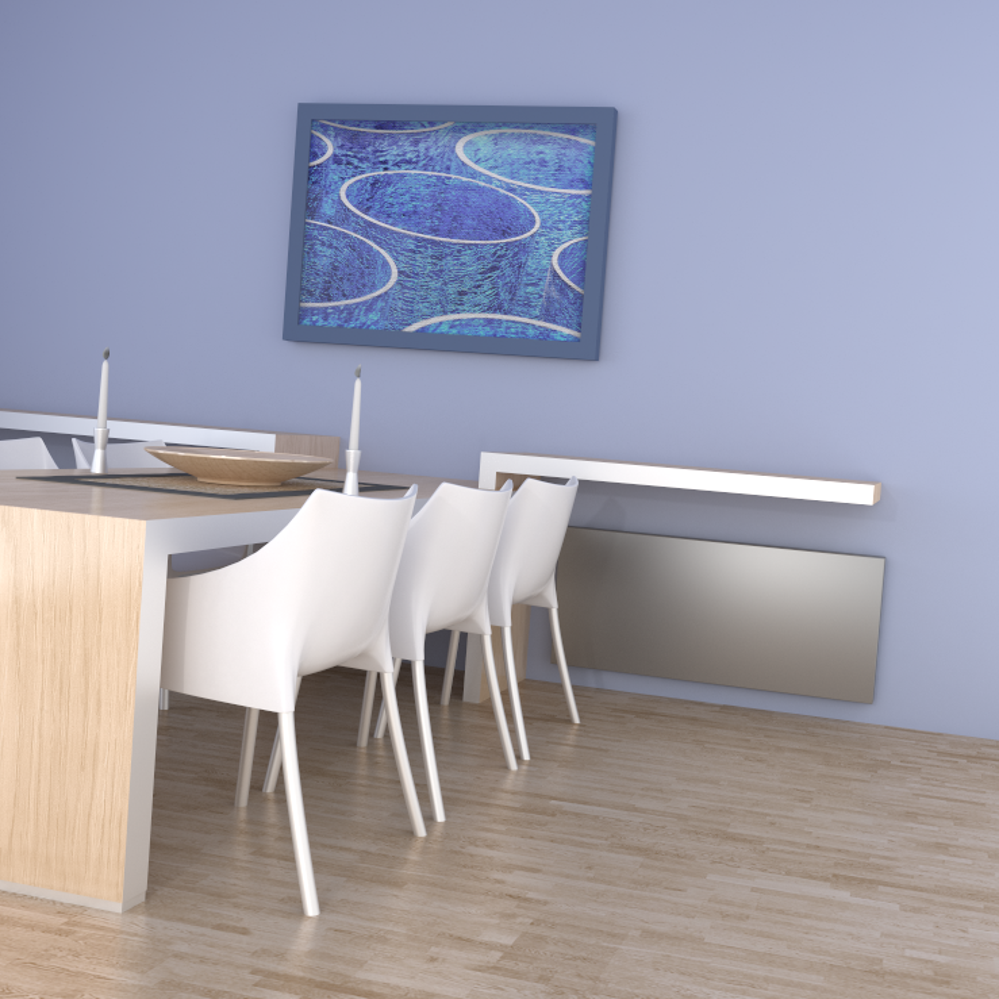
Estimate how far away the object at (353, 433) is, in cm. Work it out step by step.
Opposite edges: (358, 366), (350, 495)
True span: about 33.7 cm
Span in pixels = sqrt((358 - 350)^2 + (495 - 366)^2) = 129 px
Focal length: about 1200 px
Depth = focal length * true span / span in pixels = 1200 * 33.7 / 129 = 313.5 cm
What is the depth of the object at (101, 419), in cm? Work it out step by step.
Opposite edges: (109, 352), (97, 473)
True span: about 33.5 cm
Span in pixels = sqrt((109 - 97)^2 + (473 - 352)^2) = 122 px
Depth = focal length * true span / span in pixels = 1200 * 33.5 / 122 = 329.5 cm
